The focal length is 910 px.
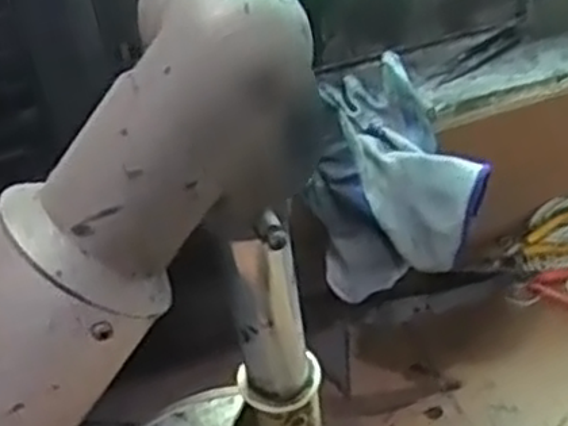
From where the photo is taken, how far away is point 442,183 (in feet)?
2.05

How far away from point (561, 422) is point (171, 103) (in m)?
0.52

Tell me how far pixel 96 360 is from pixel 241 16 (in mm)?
121

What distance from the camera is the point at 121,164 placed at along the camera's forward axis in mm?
282

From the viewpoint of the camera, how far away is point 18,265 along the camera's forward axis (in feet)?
0.94

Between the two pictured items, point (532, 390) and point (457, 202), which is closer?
point (457, 202)

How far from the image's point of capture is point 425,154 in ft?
2.08

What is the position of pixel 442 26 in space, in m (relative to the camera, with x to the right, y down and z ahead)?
(0.141, -0.164, 0.821)

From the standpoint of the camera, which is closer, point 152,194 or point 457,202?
point 152,194

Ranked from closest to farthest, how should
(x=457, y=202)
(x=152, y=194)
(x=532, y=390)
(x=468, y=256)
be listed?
(x=152, y=194)
(x=457, y=202)
(x=532, y=390)
(x=468, y=256)

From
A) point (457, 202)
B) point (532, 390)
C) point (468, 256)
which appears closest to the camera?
point (457, 202)

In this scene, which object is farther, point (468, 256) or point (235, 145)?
point (468, 256)

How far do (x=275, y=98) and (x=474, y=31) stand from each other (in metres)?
0.59

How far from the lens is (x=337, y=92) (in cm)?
71.5

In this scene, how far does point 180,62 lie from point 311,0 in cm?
51.8

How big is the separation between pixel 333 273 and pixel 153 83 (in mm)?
422

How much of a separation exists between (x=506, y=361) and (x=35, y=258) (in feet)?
1.79

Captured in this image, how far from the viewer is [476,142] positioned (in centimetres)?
104.2

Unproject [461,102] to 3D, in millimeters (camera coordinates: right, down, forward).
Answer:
(149, -92, 773)

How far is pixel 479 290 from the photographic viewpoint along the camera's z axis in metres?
0.71

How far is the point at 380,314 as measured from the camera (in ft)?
2.25

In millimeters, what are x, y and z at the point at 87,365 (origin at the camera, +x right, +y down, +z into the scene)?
(-65, 51, 299)

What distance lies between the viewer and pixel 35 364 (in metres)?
0.29
